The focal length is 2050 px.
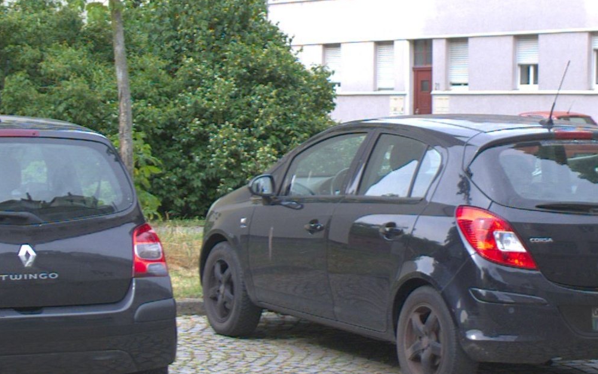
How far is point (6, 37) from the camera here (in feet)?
74.8

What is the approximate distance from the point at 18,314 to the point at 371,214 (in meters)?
2.91

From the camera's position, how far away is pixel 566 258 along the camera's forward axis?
10.6 meters

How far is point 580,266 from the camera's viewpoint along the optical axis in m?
10.6

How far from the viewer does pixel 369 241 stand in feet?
37.7

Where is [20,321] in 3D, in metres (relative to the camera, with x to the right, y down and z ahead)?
(-1.24, 0.60, 9.12)

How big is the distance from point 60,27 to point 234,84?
2189 millimetres

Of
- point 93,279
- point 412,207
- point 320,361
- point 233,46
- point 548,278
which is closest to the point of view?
point 93,279

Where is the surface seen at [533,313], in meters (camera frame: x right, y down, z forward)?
(1.19, 0.64, 10.52)

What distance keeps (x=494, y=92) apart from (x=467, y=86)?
1.66 metres

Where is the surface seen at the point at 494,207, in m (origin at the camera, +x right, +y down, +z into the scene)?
(1.02, 0.10, 10.75)

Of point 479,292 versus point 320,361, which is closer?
point 479,292

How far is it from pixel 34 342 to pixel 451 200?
9.17 feet

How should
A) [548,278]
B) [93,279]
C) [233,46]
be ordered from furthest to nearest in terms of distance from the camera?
[233,46] → [548,278] → [93,279]

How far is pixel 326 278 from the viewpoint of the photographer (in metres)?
12.0

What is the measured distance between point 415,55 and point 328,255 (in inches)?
1955

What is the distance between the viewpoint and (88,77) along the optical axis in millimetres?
22795

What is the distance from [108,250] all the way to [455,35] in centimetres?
5032

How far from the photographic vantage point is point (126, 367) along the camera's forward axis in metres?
9.35

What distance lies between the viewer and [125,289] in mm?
9461

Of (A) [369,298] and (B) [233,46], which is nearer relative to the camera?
(A) [369,298]

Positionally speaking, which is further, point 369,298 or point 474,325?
point 369,298

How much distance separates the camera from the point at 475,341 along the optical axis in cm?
1060
